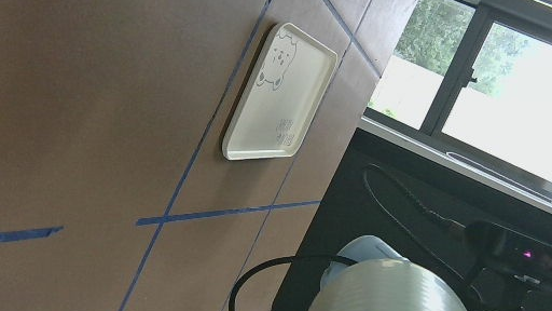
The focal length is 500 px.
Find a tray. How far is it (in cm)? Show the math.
Position in the image: (293, 70)
Edge pixels: (254, 158), (308, 36)
Span in the image = √((308 − 254)² + (158 − 36)²) = 133 px
Actual span ≈ 22.4 cm
Depth = focal length × actual span / span in the image = 500 × 22.4 / 133 = 84.2 cm
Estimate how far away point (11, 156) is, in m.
0.401
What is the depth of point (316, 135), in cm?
112.5
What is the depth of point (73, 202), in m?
0.495
